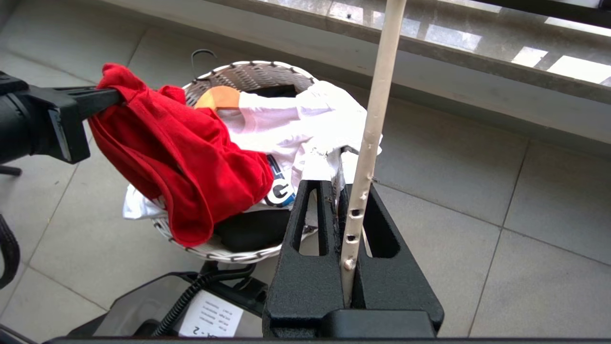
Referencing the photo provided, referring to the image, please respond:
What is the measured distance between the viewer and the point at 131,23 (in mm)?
1055

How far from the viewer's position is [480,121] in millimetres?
776

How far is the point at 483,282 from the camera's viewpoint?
2.356 feet

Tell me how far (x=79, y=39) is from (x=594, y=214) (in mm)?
1598

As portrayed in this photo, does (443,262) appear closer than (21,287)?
Yes

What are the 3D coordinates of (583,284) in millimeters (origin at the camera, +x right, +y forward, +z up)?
(613, 682, -251)

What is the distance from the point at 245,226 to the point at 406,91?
1.760ft

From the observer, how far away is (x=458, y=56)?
1.867ft

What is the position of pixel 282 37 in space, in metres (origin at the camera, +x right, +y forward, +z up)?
(-0.058, 0.766, 0.327)

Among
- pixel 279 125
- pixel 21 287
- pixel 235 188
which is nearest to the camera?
pixel 235 188

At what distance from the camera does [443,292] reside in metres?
0.729

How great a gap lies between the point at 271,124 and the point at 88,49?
93.4 cm

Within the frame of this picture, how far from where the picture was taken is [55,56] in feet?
3.578

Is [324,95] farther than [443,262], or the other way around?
[443,262]

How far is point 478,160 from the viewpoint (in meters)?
0.769

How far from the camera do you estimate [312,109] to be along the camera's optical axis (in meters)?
0.493

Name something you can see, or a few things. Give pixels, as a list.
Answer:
- off-white wire hanger (374, 120)

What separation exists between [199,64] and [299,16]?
0.460 m
